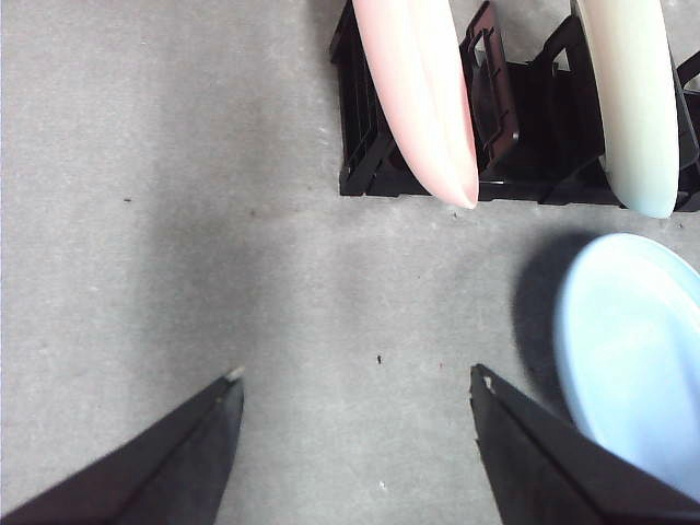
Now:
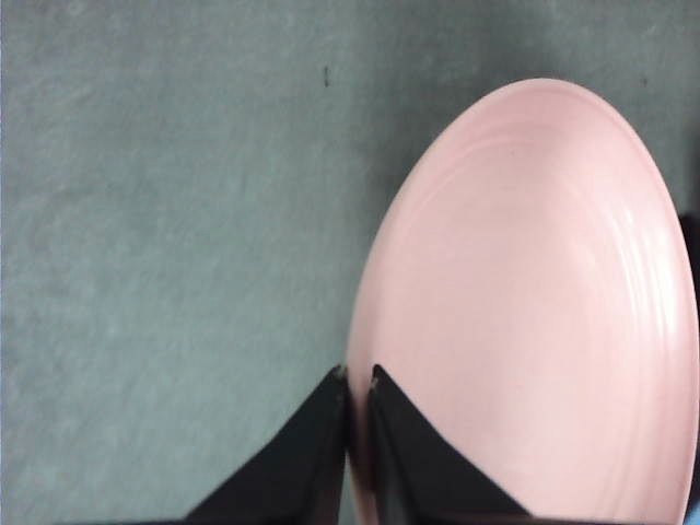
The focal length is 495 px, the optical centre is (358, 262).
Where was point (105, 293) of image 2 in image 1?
out of view
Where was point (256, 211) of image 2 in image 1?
out of view
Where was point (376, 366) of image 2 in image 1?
on the gripper
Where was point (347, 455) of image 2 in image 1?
on the gripper
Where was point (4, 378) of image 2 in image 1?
out of view
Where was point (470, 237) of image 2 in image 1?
out of view
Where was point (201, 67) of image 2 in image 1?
out of view
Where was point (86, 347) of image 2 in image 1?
out of view
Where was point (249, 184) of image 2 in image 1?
out of view
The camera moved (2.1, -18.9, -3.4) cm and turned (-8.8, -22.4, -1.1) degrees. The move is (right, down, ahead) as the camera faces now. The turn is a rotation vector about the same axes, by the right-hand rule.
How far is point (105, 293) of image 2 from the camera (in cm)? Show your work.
In image 1: out of view, so can't triangulate
Depth: about 37.7 cm
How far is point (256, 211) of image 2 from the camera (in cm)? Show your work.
In image 1: out of view, so can't triangulate
Depth: about 37.6 cm
